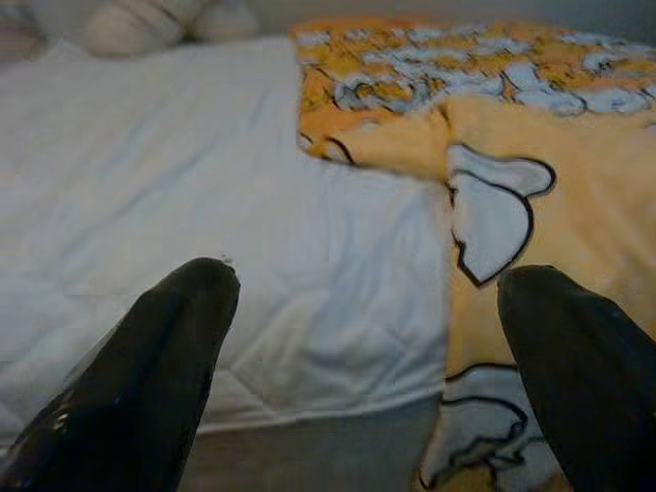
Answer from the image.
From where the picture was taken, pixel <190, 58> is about 0.97m away.
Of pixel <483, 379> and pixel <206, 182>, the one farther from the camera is pixel <206, 182>.
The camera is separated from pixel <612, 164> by 0.36m.
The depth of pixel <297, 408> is 0.34m.
